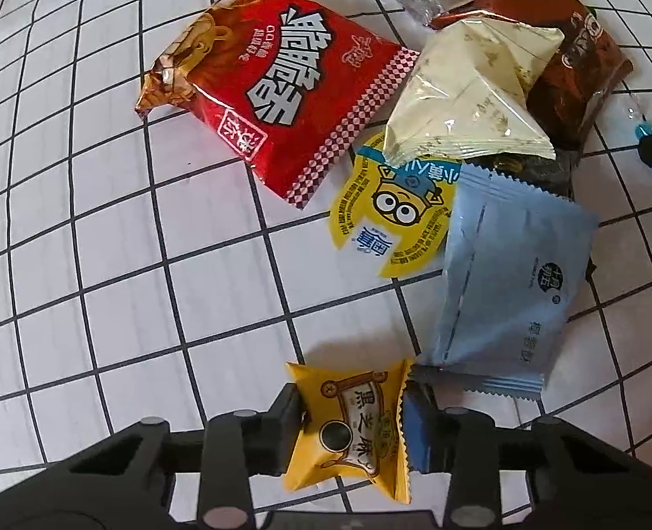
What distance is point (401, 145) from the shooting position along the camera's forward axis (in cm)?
17.0

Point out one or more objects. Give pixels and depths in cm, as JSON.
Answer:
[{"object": "pale blue packet", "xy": [507, 288], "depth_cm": 14.5}, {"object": "red bag", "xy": [276, 98], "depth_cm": 16.7}, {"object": "checked tablecloth", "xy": [71, 266], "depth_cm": 18.2}, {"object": "brown foil bag", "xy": [570, 63], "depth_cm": 16.5}, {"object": "small yellow snack packet", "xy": [349, 433], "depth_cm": 13.4}, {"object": "cream bag", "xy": [466, 98], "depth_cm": 14.2}]

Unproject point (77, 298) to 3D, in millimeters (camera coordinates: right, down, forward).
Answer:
(-120, 14, 178)

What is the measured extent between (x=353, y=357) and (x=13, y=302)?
0.18 metres

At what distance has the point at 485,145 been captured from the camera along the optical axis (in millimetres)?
149

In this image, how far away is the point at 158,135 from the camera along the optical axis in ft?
0.64

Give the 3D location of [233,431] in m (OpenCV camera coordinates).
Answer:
(-0.021, 0.037, 0.089)

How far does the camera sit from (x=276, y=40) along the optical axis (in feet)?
0.56

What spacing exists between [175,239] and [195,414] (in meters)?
0.08

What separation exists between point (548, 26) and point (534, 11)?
0.01 metres

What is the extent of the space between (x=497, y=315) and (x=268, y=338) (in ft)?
0.30

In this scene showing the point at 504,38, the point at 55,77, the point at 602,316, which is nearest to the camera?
the point at 504,38

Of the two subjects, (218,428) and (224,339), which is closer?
(218,428)

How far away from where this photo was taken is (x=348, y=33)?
6.98 inches

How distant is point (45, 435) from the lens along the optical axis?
0.534ft

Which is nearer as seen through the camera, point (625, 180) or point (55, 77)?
point (625, 180)

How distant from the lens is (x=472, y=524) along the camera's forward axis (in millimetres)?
55

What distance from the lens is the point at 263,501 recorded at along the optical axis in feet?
0.52
